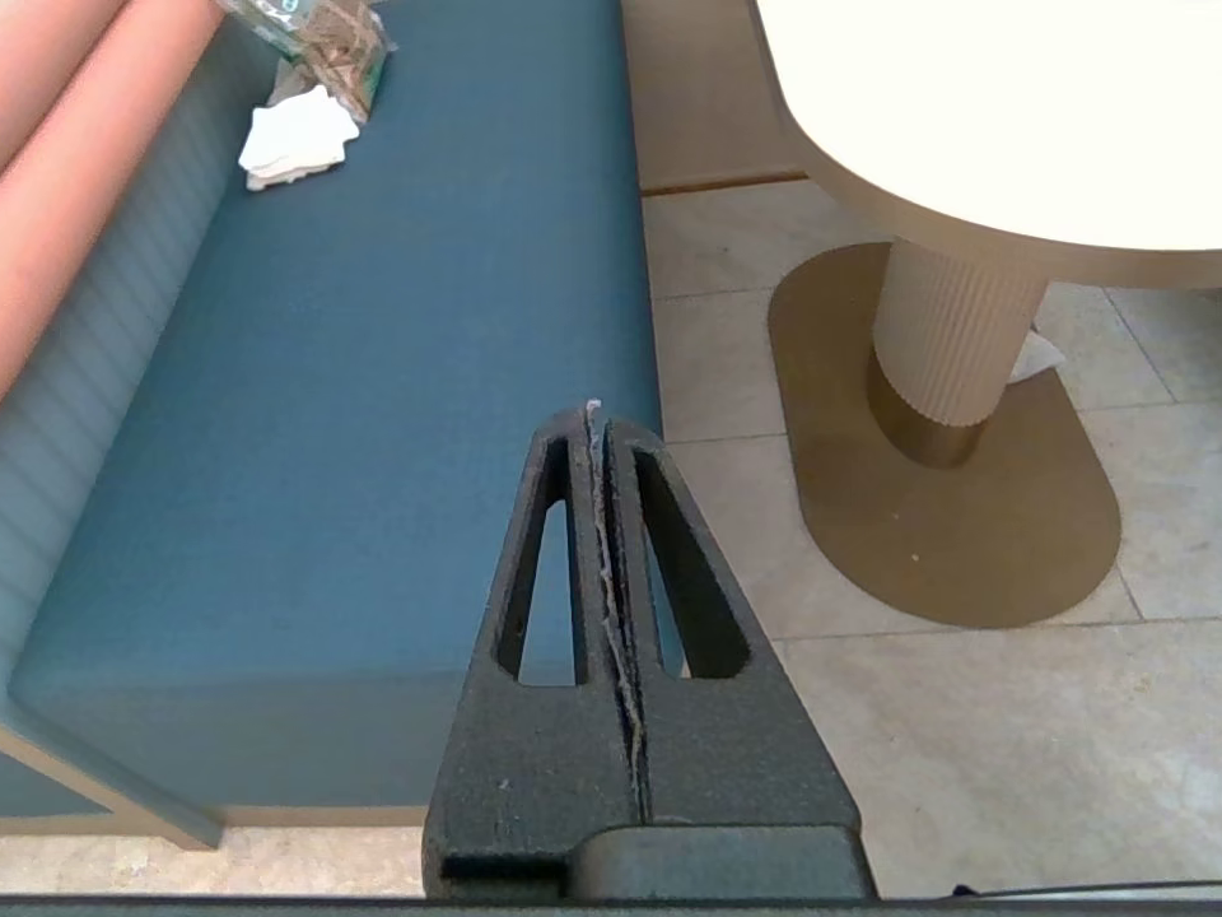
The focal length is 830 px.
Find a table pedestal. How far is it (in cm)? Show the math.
Pixel: (951, 482)
Edges: (794, 461), (1073, 411)
Size in the image = sqrt((1073 - 794)^2 + (461 - 411)^2) = 283 px
True size ≈ 38.9 cm
Depth = focal length * true size / size in the image = 830 * 38.9 / 283 = 114.1 cm
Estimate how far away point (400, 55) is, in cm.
119.9
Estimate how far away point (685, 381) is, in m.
1.294
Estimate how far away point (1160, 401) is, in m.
1.131
